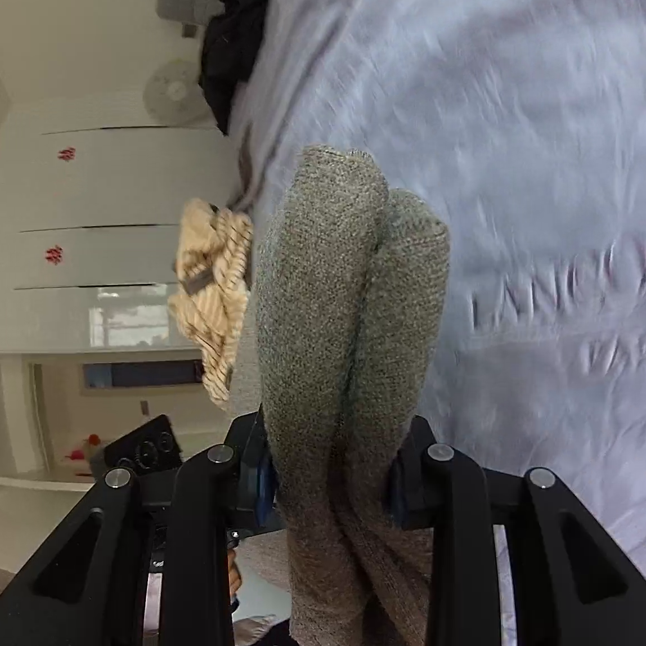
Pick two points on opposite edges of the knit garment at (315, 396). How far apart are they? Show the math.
Real size ≈ 3.7 cm
Endpoints: (261, 394), (416, 402)
Size in the image = √((416 − 261)² + (402 − 394)²) = 155 px
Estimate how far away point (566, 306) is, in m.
0.116
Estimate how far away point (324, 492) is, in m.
0.084
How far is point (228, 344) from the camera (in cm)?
81.7
